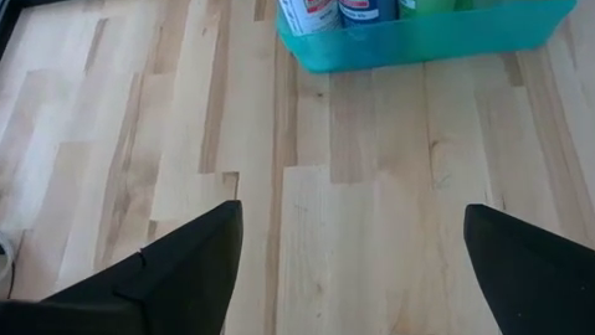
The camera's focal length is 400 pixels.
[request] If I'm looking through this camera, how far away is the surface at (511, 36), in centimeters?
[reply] 33.9 cm
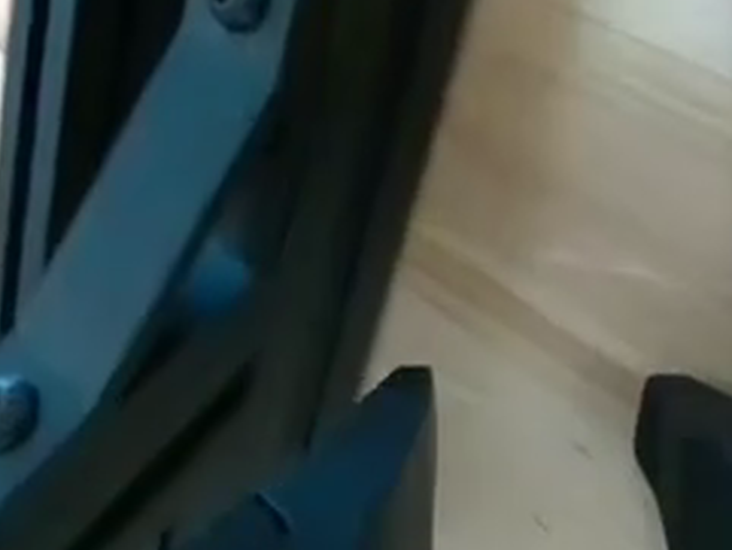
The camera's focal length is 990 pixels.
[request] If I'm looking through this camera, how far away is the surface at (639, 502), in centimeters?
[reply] 11.1 cm
